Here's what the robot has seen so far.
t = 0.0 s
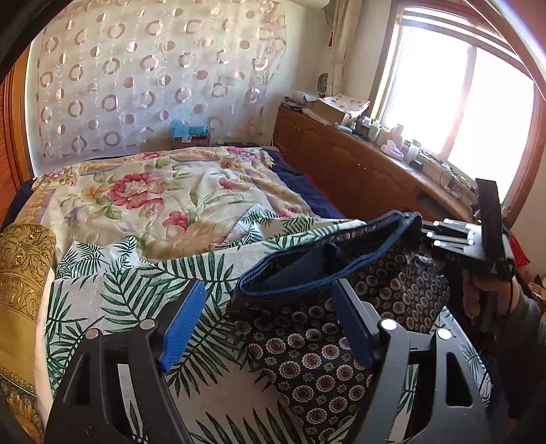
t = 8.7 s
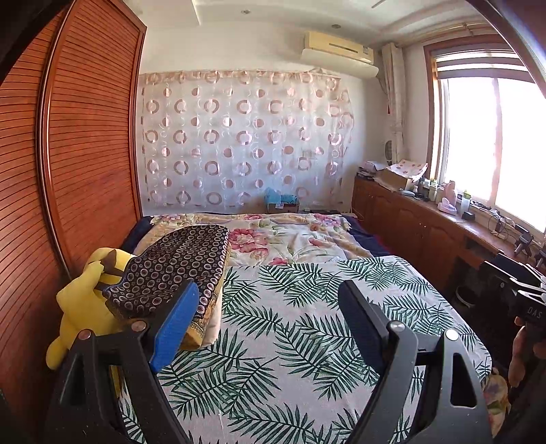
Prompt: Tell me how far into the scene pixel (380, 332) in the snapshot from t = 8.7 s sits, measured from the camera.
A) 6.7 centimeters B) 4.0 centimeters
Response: A) 6.7 centimeters

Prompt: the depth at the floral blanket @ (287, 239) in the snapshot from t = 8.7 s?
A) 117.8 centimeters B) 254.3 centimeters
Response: A) 117.8 centimeters

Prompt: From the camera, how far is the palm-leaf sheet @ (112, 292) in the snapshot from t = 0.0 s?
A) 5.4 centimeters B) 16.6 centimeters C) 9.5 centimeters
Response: B) 16.6 centimeters

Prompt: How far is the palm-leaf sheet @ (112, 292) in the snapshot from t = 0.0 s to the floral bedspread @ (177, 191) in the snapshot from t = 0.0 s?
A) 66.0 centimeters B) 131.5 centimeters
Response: A) 66.0 centimeters

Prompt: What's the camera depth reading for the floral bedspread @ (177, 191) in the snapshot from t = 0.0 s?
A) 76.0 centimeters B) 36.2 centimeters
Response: A) 76.0 centimeters

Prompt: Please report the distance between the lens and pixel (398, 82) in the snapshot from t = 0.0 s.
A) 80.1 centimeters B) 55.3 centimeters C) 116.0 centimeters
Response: C) 116.0 centimeters

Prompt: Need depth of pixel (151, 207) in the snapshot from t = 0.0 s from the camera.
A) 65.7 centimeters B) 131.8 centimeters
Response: A) 65.7 centimeters

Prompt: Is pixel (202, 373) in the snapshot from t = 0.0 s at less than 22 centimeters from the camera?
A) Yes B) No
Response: A) Yes

